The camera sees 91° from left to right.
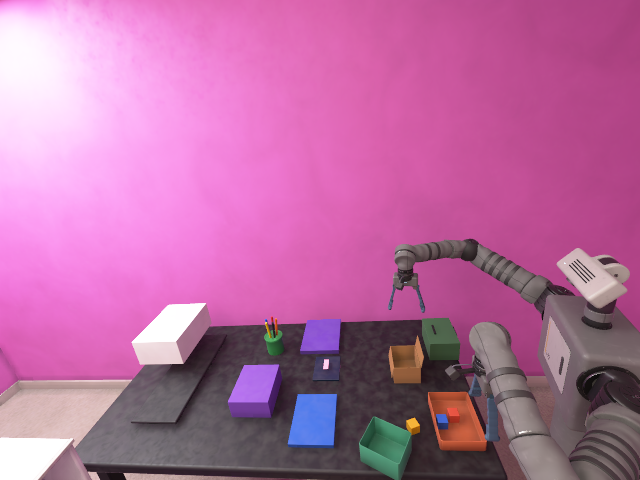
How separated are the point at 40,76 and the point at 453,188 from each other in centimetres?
249.8

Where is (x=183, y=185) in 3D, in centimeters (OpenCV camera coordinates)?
(-86.5, -34.5, 200.8)

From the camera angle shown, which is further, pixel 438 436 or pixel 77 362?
pixel 77 362

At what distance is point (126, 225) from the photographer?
2.155 meters

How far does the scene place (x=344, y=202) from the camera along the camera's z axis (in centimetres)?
194.2

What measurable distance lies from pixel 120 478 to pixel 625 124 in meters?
2.986

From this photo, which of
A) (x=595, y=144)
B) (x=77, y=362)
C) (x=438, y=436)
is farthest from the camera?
(x=77, y=362)

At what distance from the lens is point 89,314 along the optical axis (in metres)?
2.476

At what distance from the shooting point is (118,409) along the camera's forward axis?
1.508m

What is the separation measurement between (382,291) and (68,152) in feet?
7.250

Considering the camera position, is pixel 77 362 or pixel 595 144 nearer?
pixel 595 144

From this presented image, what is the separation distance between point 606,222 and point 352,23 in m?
1.802

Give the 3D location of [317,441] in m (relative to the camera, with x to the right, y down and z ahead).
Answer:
(-0.010, 0.779, 1.226)

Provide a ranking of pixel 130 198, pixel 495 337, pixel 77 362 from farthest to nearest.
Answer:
pixel 77 362 > pixel 130 198 > pixel 495 337

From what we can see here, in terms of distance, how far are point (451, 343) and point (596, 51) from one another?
158.2 cm

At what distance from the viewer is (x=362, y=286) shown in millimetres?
2140

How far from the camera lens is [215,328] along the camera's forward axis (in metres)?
2.040

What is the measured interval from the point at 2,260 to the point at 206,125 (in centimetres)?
196.6

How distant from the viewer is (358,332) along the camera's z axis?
6.038ft

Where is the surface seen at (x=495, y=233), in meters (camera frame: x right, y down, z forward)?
(1.061, -0.039, 1.916)

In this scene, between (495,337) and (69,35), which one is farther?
(69,35)

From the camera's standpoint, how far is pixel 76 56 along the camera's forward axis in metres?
1.793

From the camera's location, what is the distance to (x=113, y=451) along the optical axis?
1.305 meters
